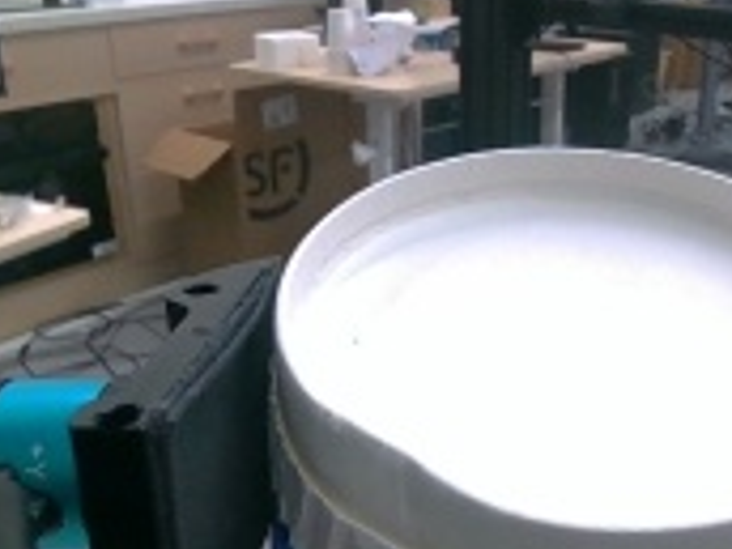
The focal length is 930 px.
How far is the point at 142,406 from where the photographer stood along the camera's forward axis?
0.254ft

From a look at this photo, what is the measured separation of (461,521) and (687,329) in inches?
1.45

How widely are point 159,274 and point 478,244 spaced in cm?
291.3

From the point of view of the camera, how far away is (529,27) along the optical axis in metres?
1.277

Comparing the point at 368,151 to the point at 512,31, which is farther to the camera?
the point at 368,151

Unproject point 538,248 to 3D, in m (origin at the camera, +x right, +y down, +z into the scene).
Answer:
(0.020, -0.003, 0.107)

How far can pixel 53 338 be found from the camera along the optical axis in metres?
2.649

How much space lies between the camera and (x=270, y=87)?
2.499 m

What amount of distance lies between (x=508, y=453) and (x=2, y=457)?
45mm

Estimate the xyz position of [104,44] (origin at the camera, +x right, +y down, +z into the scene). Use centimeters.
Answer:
(-70.5, -62.6, 266.2)

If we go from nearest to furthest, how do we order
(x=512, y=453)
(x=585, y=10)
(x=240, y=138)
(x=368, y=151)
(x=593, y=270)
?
(x=512, y=453)
(x=593, y=270)
(x=585, y=10)
(x=368, y=151)
(x=240, y=138)

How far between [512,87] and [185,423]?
1.274m

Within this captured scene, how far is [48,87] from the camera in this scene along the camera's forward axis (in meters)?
2.576

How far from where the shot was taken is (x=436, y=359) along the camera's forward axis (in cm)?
8.9

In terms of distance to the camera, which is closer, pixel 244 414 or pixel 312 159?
pixel 244 414

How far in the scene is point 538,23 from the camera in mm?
1275

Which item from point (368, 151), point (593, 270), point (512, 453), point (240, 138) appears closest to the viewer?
point (512, 453)

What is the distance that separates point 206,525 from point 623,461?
0.036 meters

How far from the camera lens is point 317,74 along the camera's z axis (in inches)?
87.80

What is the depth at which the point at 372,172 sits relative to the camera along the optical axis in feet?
7.338

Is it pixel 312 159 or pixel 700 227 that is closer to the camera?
pixel 700 227

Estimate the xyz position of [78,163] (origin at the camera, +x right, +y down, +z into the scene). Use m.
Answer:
(-0.785, -0.303, 2.692)

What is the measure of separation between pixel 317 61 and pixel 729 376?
2.284 meters
